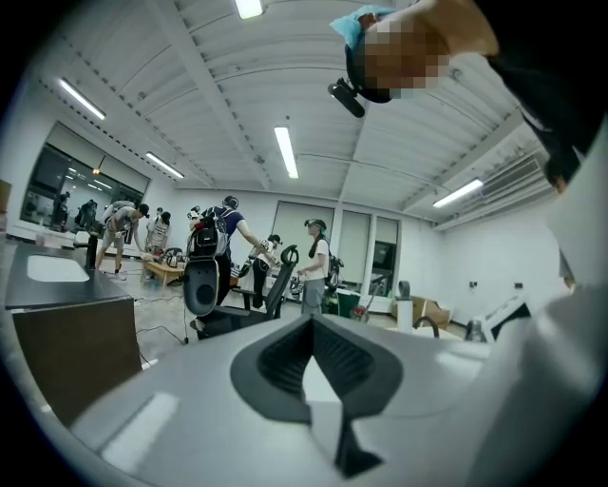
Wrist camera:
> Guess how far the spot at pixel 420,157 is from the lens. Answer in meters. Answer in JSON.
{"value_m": 1.67}
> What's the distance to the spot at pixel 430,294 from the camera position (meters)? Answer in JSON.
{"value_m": 3.03}
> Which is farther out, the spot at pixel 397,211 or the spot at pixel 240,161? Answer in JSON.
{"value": "spot at pixel 397,211"}
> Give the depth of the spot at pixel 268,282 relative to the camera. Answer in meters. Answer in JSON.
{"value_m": 2.70}
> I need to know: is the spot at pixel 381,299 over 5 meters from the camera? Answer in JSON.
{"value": false}
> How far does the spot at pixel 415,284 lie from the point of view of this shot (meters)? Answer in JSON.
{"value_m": 3.10}
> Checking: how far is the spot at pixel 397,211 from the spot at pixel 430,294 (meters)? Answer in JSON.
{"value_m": 2.44}
